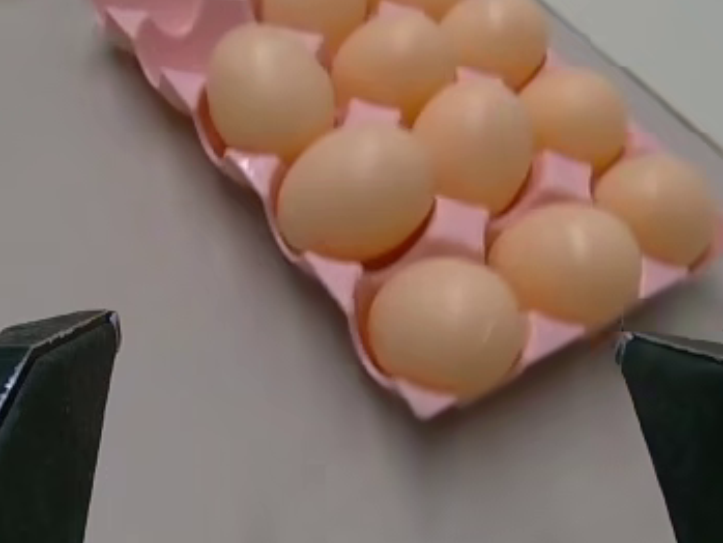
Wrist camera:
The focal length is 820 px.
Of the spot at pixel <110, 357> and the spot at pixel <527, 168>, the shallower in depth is the spot at pixel <110, 357>.
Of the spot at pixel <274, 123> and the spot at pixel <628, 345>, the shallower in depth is the spot at pixel <628, 345>.
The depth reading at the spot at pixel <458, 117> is 25.9 cm.
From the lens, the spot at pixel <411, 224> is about 23.8 cm away.
